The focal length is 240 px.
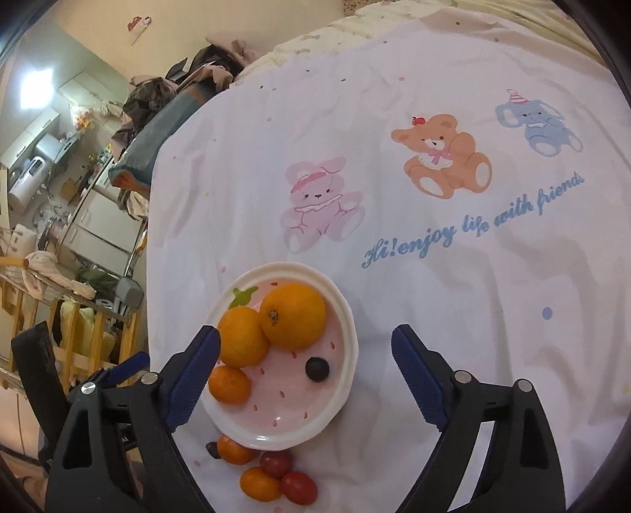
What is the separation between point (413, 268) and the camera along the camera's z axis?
19.8cm

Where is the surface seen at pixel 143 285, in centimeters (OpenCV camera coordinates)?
(-131.8, 18.4, 165.6)

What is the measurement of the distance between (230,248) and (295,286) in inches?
6.26

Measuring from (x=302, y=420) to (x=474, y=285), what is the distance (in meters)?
0.19

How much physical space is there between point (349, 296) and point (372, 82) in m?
0.38

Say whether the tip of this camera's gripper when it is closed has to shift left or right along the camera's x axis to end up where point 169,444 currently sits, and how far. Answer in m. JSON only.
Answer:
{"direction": "left", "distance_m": 0.036}

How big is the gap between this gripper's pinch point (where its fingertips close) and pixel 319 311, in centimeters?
8.2

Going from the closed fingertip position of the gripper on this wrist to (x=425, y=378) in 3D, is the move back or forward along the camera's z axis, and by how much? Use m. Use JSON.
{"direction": "back", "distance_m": 0.054}

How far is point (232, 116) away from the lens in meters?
0.53

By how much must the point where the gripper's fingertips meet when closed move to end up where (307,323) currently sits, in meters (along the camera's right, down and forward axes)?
(0.000, 0.015, 0.074)

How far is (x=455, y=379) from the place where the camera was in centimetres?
6.7

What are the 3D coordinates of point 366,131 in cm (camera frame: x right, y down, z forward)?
(8.4, -18.4, 29.8)

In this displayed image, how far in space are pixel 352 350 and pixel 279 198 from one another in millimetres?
230

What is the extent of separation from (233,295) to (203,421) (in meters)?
0.17

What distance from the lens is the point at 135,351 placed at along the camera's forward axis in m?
1.10

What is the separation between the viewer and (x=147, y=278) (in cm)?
41.3

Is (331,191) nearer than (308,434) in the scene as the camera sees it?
No

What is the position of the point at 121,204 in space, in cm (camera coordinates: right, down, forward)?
(-68.6, -21.6, 69.4)

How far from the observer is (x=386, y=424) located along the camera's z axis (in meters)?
0.15

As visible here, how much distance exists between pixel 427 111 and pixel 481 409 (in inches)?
13.42

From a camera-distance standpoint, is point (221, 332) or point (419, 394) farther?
point (221, 332)

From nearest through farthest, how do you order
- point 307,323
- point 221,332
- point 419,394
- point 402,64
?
point 419,394 < point 307,323 < point 221,332 < point 402,64

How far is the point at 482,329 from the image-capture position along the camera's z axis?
14.6 cm

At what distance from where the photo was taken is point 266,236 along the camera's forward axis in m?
0.31

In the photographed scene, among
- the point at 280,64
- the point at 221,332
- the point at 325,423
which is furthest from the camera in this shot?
the point at 280,64

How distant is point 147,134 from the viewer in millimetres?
437

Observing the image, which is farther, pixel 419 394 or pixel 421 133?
pixel 421 133
